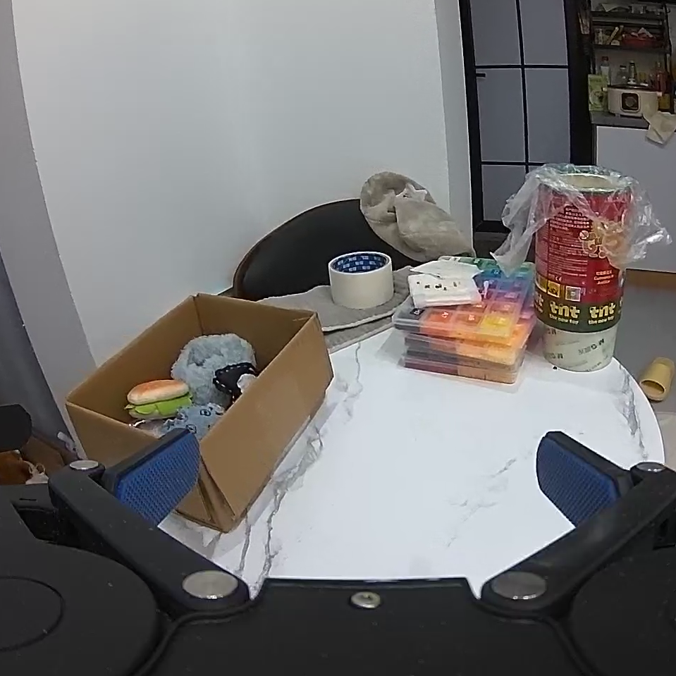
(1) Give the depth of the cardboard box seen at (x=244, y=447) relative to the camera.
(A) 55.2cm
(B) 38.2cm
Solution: (B) 38.2cm
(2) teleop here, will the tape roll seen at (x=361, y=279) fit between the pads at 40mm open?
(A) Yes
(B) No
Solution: (B) No
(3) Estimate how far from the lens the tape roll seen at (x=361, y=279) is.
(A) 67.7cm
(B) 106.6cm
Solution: (A) 67.7cm
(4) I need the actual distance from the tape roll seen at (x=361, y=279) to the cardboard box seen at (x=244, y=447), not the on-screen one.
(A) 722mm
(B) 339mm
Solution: (B) 339mm
